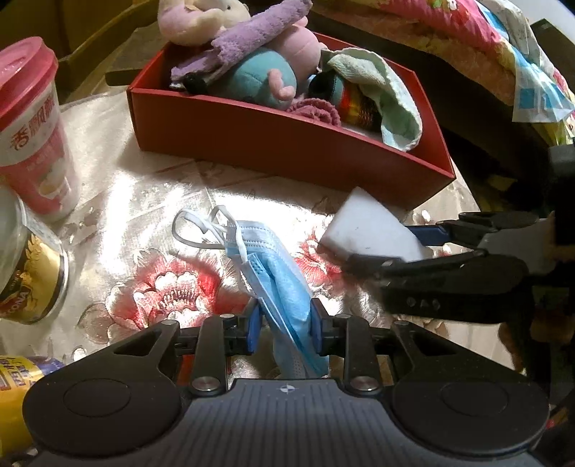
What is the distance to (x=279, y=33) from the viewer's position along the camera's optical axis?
17.3cm

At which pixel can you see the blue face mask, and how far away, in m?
(277, 273), 0.136 m

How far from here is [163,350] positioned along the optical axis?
0.238 ft

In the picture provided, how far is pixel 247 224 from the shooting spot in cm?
14.5

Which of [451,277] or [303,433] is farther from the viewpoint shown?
[451,277]

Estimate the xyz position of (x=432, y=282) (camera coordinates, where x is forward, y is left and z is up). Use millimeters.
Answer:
(128, -79, -22)

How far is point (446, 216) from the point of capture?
283mm

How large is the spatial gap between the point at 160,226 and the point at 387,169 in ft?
0.617

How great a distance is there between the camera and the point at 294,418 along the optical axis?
0.161ft

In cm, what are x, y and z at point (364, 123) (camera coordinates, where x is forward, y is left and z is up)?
(24.7, -7.9, 12.2)

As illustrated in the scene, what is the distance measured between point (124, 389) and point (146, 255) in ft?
0.470

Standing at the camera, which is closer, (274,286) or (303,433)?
(303,433)

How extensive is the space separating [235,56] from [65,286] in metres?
0.207

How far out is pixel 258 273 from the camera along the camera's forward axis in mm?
135

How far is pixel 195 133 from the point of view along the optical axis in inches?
7.39

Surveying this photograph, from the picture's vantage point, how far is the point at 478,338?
240 mm

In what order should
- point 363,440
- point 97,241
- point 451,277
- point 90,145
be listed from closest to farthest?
point 363,440
point 451,277
point 97,241
point 90,145

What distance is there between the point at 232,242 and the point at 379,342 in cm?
9.0
